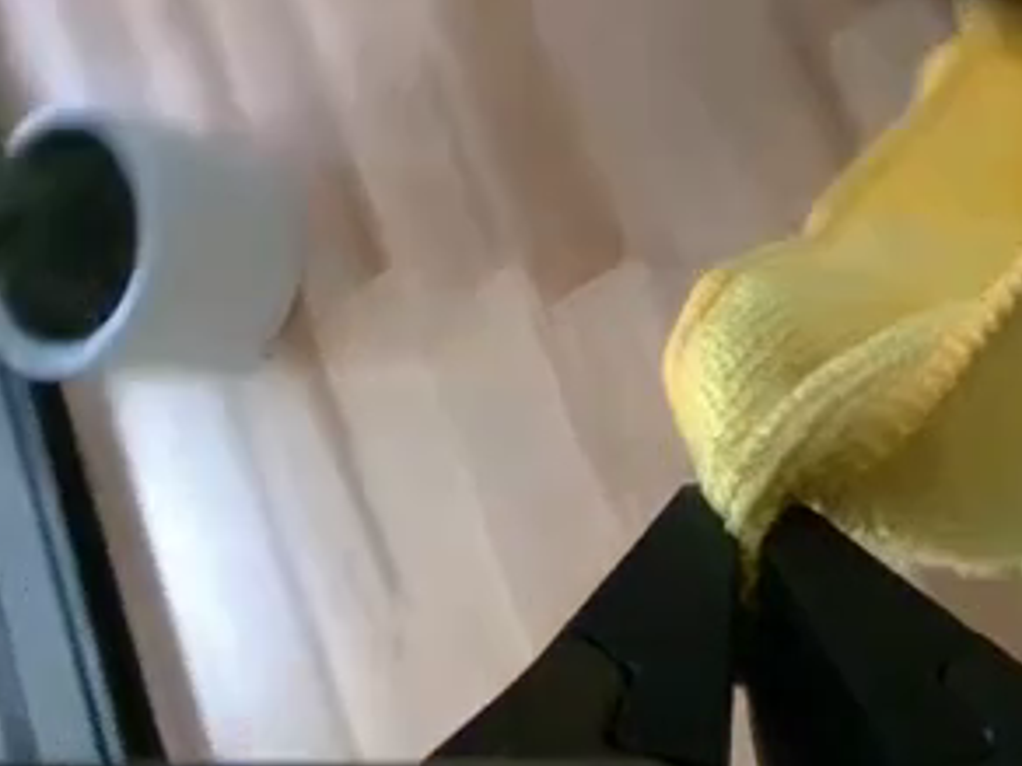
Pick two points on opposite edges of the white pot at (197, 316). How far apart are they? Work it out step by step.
Physical span ≈ 8.7 cm
Opposite edges: (125, 364), (169, 126)
Apparent span = √((169 − 125)² + (364 − 126)²) = 242 px
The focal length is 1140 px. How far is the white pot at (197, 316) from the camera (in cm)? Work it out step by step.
Distance = focal length × physical span / apparent span = 1140 × 8.7 / 242 = 41.0 cm
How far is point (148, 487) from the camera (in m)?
0.479
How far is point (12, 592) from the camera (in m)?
0.505
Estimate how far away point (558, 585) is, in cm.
39.2
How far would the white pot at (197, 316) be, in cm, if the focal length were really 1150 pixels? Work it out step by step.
Distance = focal length × physical span / apparent span = 1150 × 8.7 / 242 = 41.3 cm
